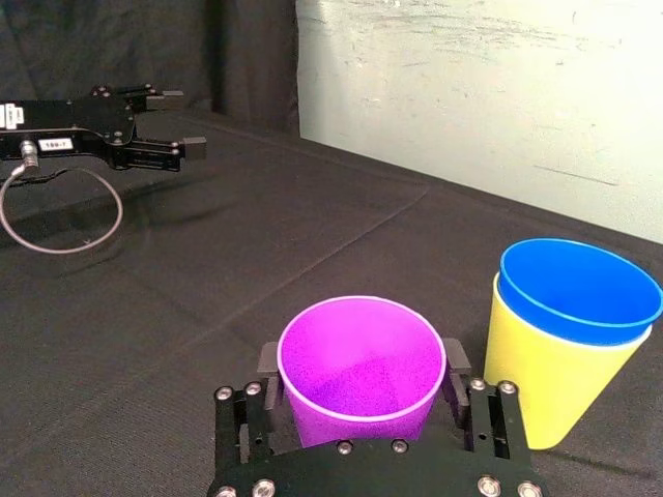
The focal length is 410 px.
Please tell me the depth of the spot at [138, 377] as seen from the camera. [centimeters]
Answer:
Approx. 24.6 cm.
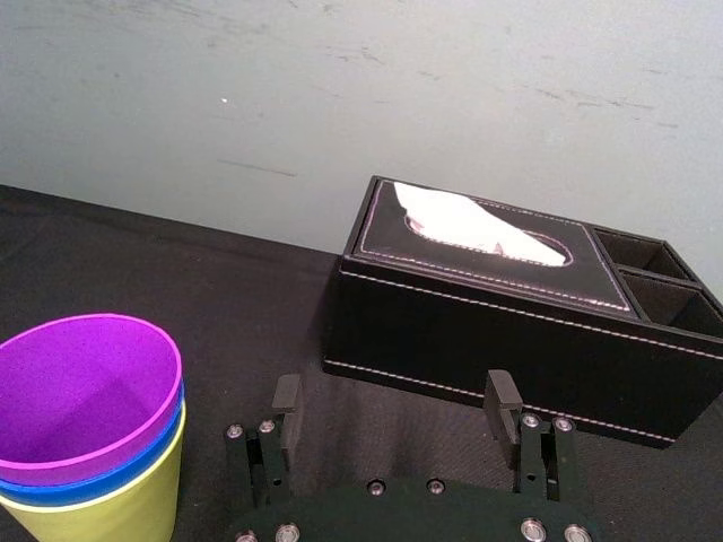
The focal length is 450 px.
Please tell me the depth of the spot at [279, 82] as seen from the camera. [centimeters]
Answer:
Approx. 58.8 cm.
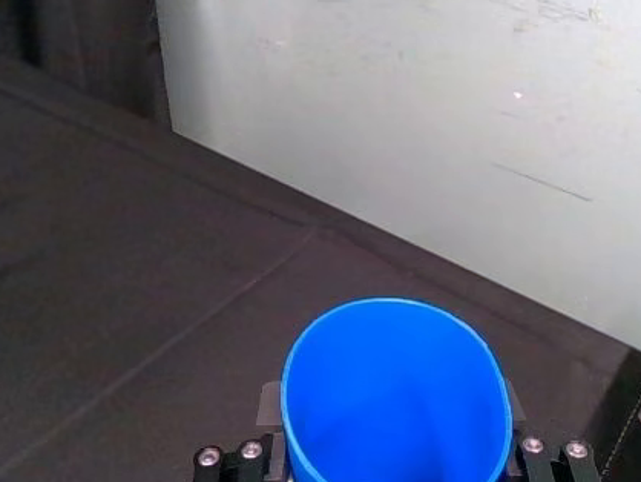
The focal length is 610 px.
Please tell me the depth of the spot at [456, 163] as seen from the camera. [centimeters]
Answer:
Approx. 74.4 cm.
